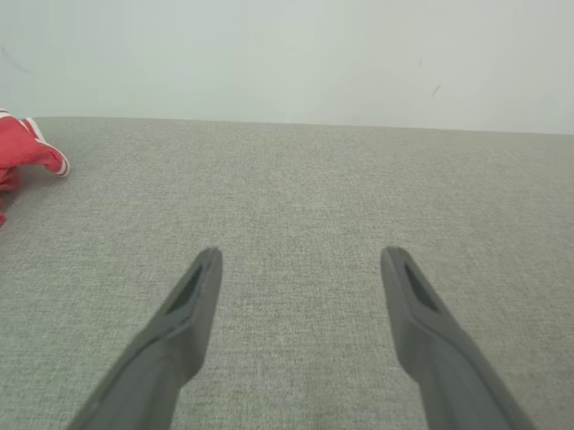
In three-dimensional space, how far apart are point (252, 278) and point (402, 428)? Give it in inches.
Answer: 4.1 inches
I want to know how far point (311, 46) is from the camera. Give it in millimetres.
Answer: 550 millimetres
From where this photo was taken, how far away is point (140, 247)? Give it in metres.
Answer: 0.229 metres
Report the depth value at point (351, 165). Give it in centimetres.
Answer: 32.6 centimetres
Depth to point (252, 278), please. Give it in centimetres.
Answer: 21.1 centimetres
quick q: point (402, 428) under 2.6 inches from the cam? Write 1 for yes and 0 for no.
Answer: 0
